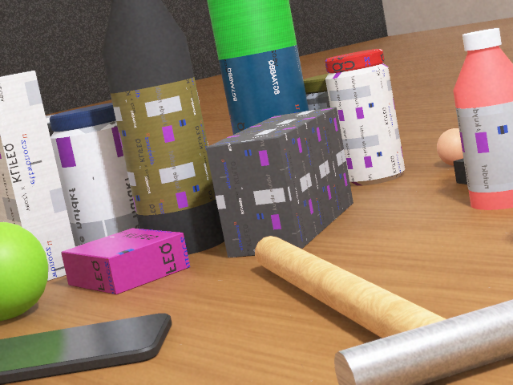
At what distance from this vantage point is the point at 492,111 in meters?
0.777

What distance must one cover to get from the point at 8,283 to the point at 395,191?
0.406m

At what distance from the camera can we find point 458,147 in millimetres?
998

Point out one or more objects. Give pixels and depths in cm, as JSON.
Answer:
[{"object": "bottle", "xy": [486, 120], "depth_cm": 78.0}, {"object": "jar", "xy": [365, 116], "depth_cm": 98.9}]

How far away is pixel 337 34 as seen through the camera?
4660mm

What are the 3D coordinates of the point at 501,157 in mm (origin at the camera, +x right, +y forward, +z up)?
(199, 783, 28)

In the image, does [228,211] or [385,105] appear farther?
[385,105]

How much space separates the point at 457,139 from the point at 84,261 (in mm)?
425

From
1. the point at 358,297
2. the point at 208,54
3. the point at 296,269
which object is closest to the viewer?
the point at 358,297

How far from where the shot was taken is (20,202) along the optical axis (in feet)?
2.730

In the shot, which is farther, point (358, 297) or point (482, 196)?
point (482, 196)

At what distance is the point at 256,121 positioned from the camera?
1034 millimetres

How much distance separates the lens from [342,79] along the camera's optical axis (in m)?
0.987

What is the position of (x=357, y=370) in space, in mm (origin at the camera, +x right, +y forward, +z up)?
(47, 449, -83)

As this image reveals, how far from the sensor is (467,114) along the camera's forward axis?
0.790 metres

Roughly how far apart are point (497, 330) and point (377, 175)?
0.538 metres

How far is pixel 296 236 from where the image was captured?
2.554ft

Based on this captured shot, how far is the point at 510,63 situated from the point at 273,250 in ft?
0.850
